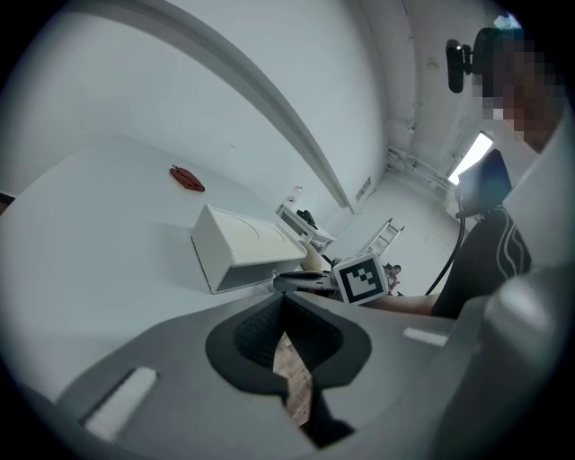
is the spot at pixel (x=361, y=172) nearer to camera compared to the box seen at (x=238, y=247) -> nope
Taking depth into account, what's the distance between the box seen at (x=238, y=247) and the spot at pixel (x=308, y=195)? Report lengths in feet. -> 5.8 feet
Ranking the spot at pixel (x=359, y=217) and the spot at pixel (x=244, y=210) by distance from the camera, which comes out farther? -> The farther one is the spot at pixel (x=359, y=217).
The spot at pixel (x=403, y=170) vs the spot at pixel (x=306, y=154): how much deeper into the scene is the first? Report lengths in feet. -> Roughly 4.3 feet farther from the camera.
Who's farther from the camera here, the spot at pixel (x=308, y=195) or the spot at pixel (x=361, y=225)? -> I think the spot at pixel (x=361, y=225).
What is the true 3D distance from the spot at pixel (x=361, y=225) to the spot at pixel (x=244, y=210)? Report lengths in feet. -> Approximately 11.4 feet.
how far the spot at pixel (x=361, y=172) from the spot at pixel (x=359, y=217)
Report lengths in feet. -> Somewhere around 5.0 feet.
